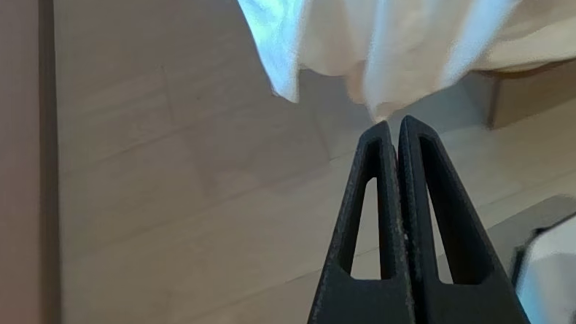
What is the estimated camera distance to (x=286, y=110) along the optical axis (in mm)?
994

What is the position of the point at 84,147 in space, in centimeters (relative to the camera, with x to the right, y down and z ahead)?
(-44.0, -3.2, 111.4)

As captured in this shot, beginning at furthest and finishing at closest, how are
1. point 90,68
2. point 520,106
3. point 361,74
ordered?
point 90,68, point 520,106, point 361,74

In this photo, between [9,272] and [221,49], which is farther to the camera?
[221,49]

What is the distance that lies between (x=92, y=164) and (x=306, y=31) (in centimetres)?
81.0

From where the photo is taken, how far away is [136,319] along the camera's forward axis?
90.7 centimetres

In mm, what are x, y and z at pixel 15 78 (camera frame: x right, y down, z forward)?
(-598, -187, 1141)

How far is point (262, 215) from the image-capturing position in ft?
2.992

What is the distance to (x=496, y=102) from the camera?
2.484 ft

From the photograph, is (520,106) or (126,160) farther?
(126,160)

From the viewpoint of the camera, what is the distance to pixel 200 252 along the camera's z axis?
0.923m

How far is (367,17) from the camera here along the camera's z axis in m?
0.403

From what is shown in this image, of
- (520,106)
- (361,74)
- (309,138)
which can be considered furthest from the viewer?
(309,138)

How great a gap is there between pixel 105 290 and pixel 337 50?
2.363ft

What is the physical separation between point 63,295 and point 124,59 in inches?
21.71

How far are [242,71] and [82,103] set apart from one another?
392 mm

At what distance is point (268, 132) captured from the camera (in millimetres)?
985

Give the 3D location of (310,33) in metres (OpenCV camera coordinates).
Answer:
(0.022, -0.113, 0.415)

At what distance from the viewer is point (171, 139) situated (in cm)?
105.3

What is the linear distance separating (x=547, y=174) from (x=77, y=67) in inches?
42.99

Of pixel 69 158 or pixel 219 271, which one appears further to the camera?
pixel 69 158

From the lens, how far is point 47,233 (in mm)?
1025

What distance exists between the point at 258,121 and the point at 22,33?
66.4 cm
